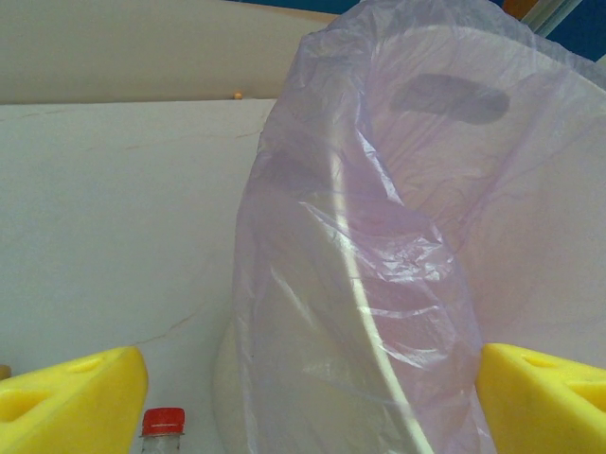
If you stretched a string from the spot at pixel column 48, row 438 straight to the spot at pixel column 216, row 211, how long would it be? 370 mm
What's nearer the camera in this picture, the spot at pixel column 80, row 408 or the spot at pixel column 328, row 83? the spot at pixel column 80, row 408
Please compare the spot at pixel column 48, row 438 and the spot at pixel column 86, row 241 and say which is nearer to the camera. the spot at pixel column 48, row 438
